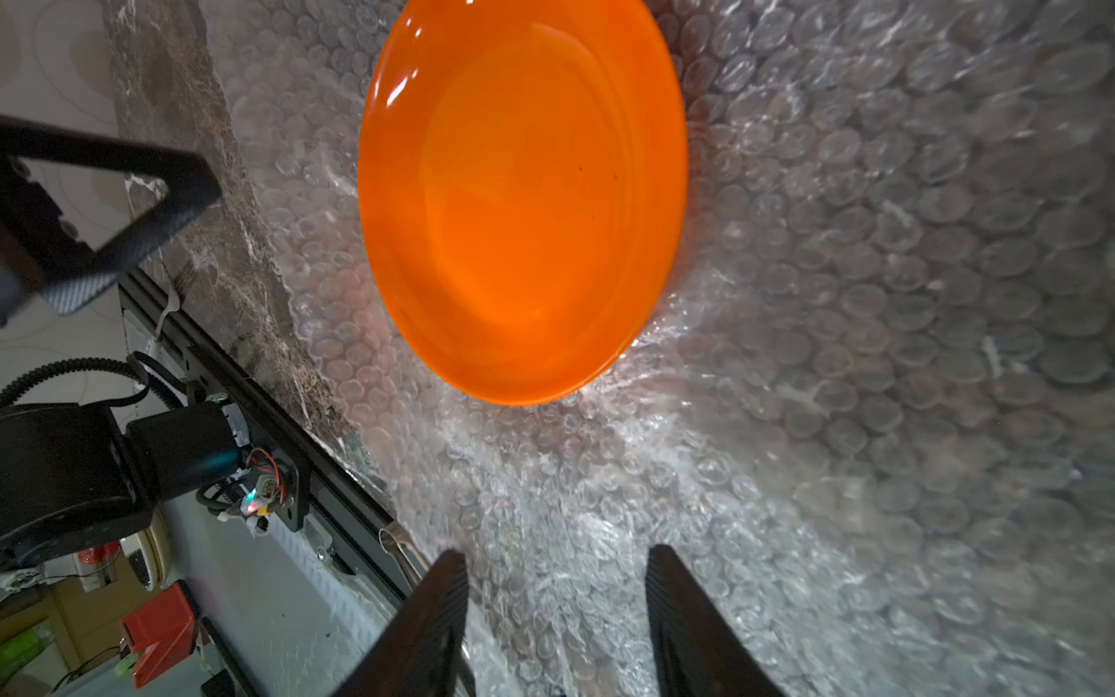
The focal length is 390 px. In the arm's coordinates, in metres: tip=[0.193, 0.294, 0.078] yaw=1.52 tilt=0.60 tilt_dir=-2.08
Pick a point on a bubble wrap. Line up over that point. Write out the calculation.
Bubble wrap: pixel (845, 424)
Spot straight below the gripper: (649, 452)
Gap right in the picture: about 0.059 m
Gap up in the picture: about 0.023 m
Picture right, in the arm's axes = (cos(yaw), sin(yaw)) = (cos(1.52), sin(1.52)) = (0.051, 0.999)
Picture up, in the arm's axes = (-sin(yaw), cos(yaw)) = (-0.999, 0.051)
Move = gap right * picture right + gap up * picture up = 0.059 * (0.051, 0.999) + 0.023 * (-0.999, 0.051) = (-0.020, 0.060) m
Target = tip + move = (0.193, 0.294) + (-0.020, 0.060) = (0.173, 0.354) m
Length of the move = sqrt((-0.020)^2 + 0.060^2) = 0.063 m
Lined up already (within 0.02 m)? 0.063 >= 0.02, so no
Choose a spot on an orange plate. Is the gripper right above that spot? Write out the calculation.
Orange plate: pixel (524, 168)
Spot straight below the gripper: (649, 452)
Gap right in the picture: about -0.053 m
Gap up in the picture: about 0.100 m
Picture right, in the arm's axes = (cos(yaw), sin(yaw)) = (cos(1.52), sin(1.52)) = (0.051, 0.999)
Picture up, in the arm's axes = (-sin(yaw), cos(yaw)) = (-0.999, 0.051)
Move = gap right * picture right + gap up * picture up = -0.053 * (0.051, 0.999) + 0.100 * (-0.999, 0.051) = (-0.103, -0.048) m
Target = tip + move = (0.193, 0.294) + (-0.103, -0.048) = (0.090, 0.246) m
Length of the move = sqrt((-0.103)^2 + (-0.048)^2) = 0.114 m
Lined up (within 0.02 m)? 0.114 >= 0.02, so no
